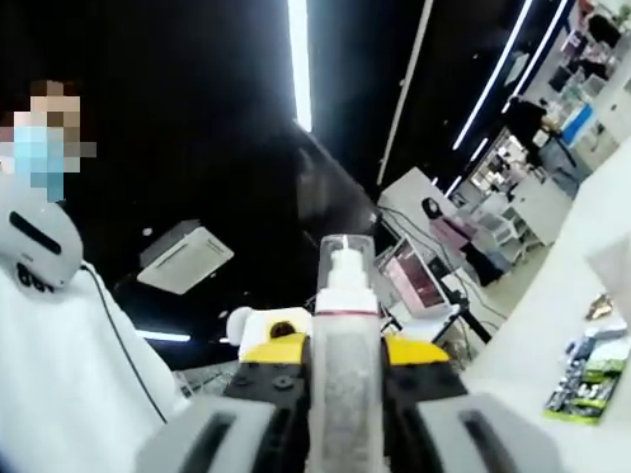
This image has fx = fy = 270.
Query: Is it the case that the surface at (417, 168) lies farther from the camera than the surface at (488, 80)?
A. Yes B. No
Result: A
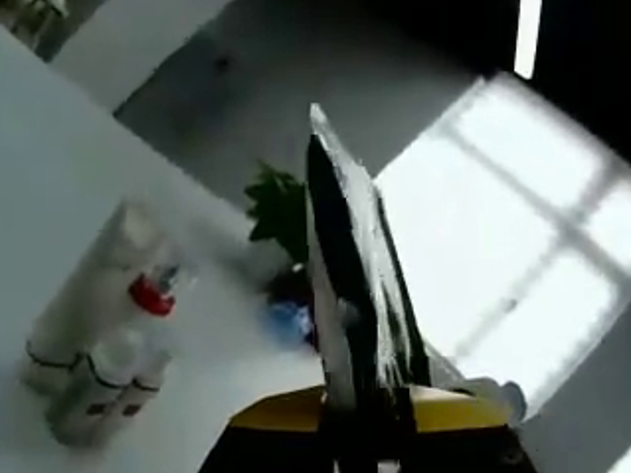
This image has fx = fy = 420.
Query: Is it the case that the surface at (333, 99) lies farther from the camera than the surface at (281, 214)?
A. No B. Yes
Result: B
